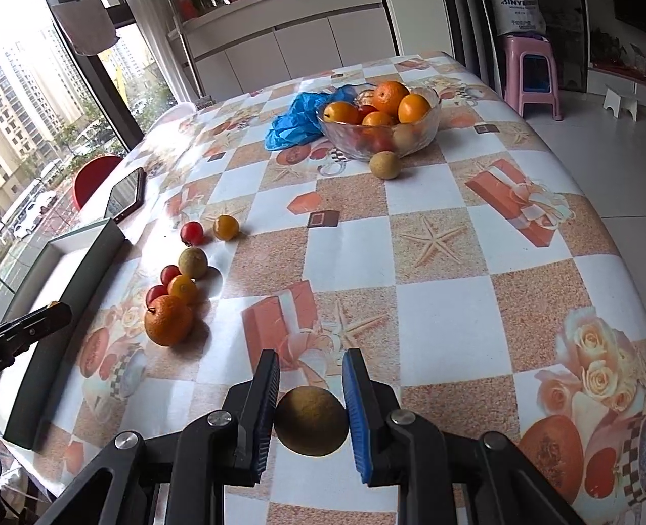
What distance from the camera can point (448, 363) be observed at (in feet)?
0.495

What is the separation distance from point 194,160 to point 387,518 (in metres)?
0.486

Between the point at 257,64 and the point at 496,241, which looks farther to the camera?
the point at 257,64

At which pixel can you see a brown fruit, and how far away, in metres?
(310, 422), 0.093 metres

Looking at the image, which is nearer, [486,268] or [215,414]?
[215,414]

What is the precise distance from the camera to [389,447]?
6.9 cm

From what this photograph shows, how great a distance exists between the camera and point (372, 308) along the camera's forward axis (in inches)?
7.37

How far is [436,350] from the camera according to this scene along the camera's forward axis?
158mm

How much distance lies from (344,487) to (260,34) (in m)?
1.767

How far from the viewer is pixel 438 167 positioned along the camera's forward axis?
26.2 cm

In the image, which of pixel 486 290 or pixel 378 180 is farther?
pixel 378 180

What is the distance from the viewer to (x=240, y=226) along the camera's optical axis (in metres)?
0.280

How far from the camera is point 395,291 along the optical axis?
190 millimetres

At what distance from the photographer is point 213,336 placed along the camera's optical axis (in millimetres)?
203

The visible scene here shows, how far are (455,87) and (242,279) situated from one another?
15.42 inches

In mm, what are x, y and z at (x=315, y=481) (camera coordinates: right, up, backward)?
(-2, -108, -126)

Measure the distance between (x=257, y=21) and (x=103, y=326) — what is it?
5.357ft

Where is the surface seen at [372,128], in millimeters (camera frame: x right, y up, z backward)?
(43, 114, -245)
